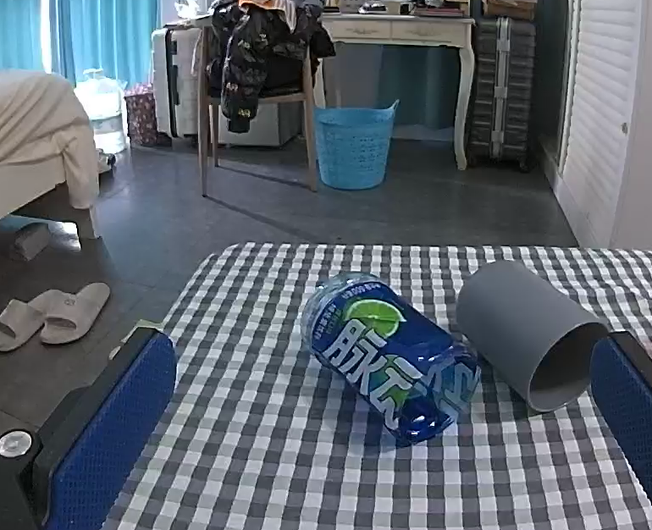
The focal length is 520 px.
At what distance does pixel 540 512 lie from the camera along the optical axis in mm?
246

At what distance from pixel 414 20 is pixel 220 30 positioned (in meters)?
0.93

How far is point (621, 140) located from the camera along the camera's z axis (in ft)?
3.82

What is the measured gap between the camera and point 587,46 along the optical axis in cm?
155.5

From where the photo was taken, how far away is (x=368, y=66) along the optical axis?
8.618 feet

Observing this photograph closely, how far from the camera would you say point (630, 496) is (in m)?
0.24

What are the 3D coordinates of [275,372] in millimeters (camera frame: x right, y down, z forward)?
(-37, 77, 367)

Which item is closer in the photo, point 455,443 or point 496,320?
point 455,443

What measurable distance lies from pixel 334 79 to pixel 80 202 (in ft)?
5.34

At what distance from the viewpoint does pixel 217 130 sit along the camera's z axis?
242.9 cm

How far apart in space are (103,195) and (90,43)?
68.11 inches

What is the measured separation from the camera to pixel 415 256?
51.4 centimetres

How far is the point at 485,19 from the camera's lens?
2078 millimetres

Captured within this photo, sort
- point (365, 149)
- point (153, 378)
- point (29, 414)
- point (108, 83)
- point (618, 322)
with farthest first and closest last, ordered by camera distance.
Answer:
point (108, 83), point (365, 149), point (29, 414), point (618, 322), point (153, 378)

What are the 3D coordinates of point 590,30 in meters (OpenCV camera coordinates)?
(0.906, -0.791, 1.490)

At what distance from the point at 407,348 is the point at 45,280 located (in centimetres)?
149.4

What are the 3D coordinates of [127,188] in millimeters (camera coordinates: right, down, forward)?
(-894, -317, 2201)

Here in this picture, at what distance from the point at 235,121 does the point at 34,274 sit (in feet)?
2.88

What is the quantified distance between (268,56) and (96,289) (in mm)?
979

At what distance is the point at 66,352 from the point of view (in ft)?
3.85

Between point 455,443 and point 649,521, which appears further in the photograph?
point 455,443

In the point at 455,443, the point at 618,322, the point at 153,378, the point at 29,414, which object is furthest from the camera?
the point at 29,414

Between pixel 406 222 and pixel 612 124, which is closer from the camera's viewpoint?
pixel 612 124
